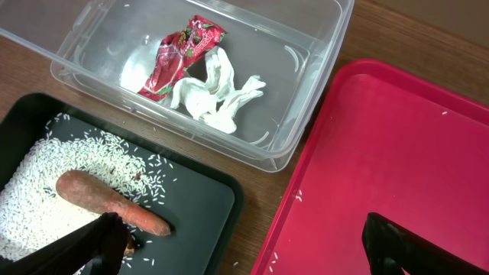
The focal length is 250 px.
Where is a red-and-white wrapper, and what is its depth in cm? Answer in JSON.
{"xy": [179, 56], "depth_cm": 29.0}
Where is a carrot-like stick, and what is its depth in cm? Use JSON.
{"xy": [108, 200], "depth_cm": 25.7}
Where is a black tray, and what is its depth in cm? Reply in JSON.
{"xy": [202, 202], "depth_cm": 28.5}
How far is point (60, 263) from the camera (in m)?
0.064
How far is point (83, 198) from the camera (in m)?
0.250
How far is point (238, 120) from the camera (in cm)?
30.4
